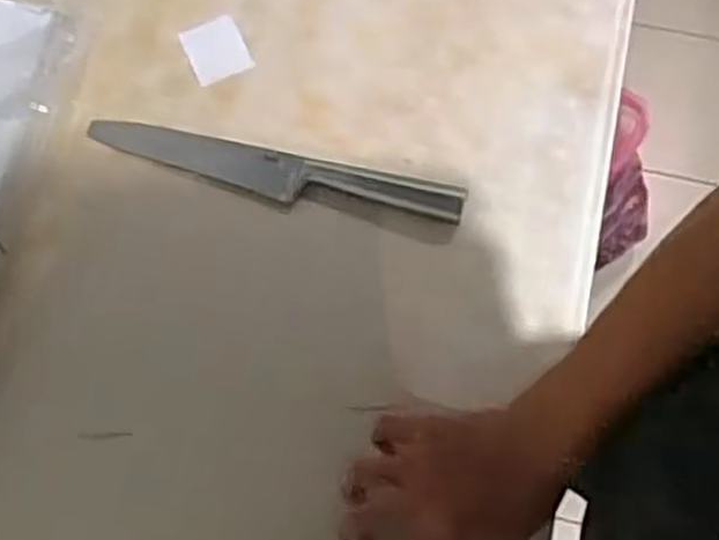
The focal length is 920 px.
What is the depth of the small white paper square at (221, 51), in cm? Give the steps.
Opposite edges: (204, 21), (229, 80)
Real span parallel to the image plane ≈ 5.7 cm
Apparent span = √((229 - 204)² + (80 - 21)²) = 64 px
Depth = focal length · real span / apparent span = 920 · 5.7 / 64 = 81.9 cm
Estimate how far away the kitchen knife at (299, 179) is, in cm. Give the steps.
Opposite edges: (89, 139), (464, 213)
Real span parallel to the image plane ≈ 31.2 cm
Apparent span = √((464 - 89)² + (213 - 139)²) = 382 px
Depth = focal length · real span / apparent span = 920 · 31.2 / 382 = 75.1 cm
